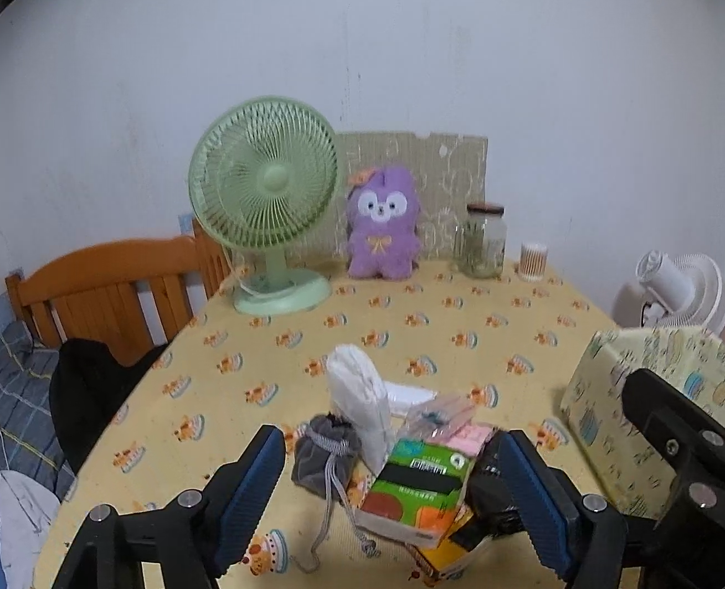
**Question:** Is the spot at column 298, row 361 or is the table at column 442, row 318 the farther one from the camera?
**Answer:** The table at column 442, row 318

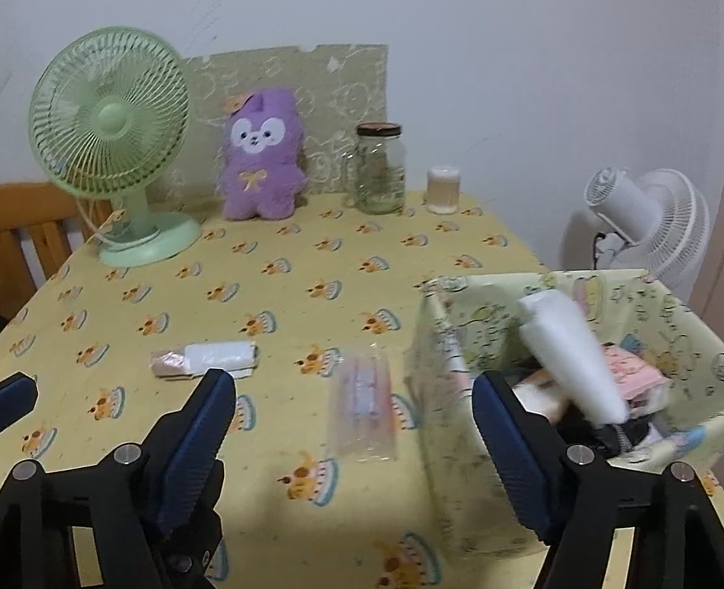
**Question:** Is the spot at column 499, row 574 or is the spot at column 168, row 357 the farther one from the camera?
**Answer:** The spot at column 168, row 357

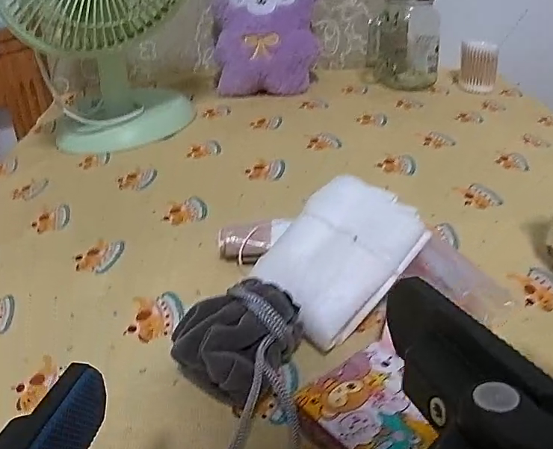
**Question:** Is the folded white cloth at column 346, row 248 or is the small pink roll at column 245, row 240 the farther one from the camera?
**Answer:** The small pink roll

